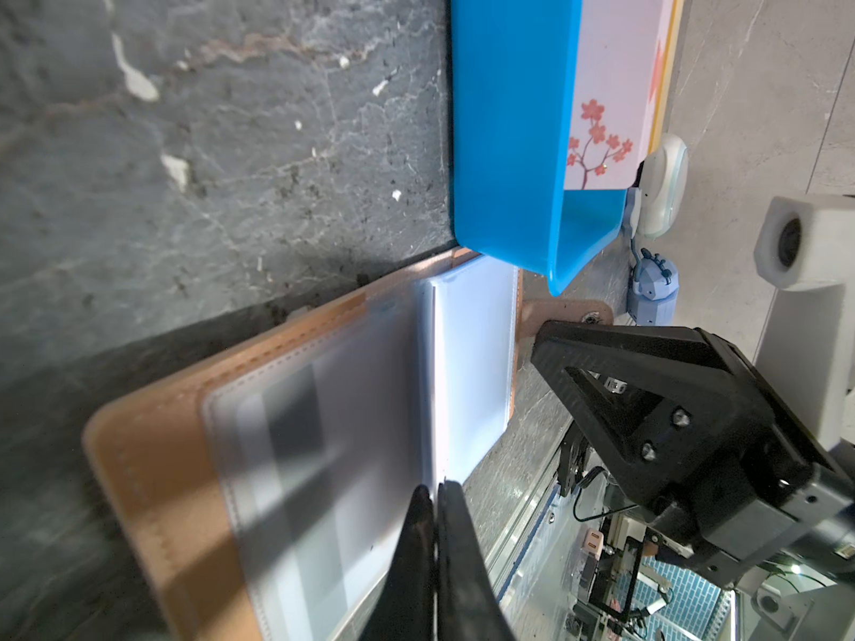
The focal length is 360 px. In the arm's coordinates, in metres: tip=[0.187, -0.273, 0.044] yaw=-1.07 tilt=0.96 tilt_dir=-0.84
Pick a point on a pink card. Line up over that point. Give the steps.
Pink card: at (622, 36)
Going straight down, the gripper lands at: (372, 470)
Offset right in the picture ≈ 0.057 m
Offset up in the picture ≈ 0.113 m
Picture right, in the arm's axes = (cos(yaw), sin(yaw)) = (cos(-1.07), sin(-1.07)) = (0.480, -0.877)
Picture up, in the arm's axes = (-sin(yaw), cos(yaw)) = (0.877, 0.480)
Move = offset right × picture right + offset up × picture up = 0.057 × (0.480, -0.877) + 0.113 × (0.877, 0.480) = (0.126, 0.004) m
Target = tip + move = (0.187, -0.273) + (0.126, 0.004) = (0.313, -0.269) m
Length of the move = √(0.126² + 0.004²) = 0.126 m
Lined up before moving (within 0.02 m)? 0.126 ≥ 0.02, so no
